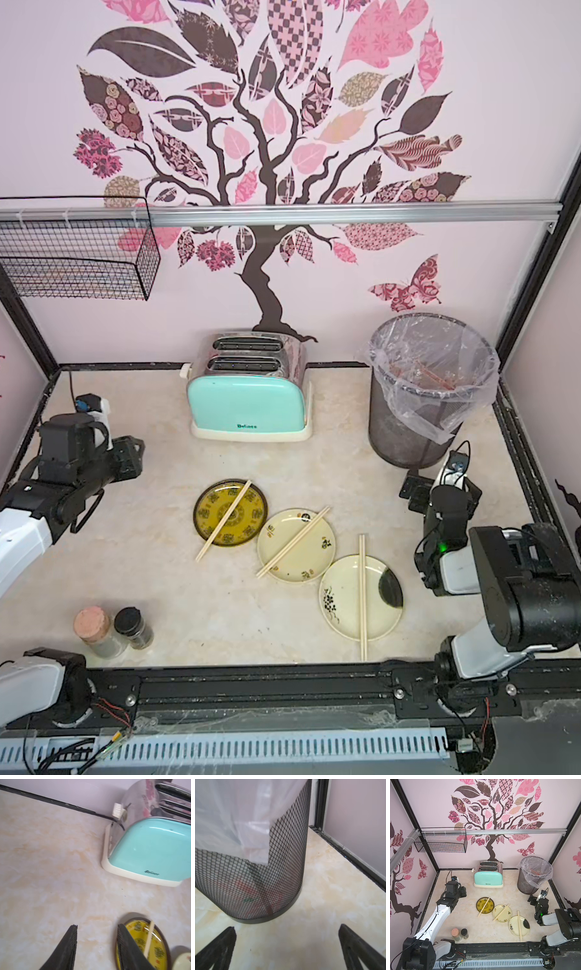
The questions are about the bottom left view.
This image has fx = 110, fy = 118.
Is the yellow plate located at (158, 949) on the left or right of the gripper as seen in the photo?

right

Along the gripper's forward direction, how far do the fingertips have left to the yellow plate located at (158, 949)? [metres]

0.097

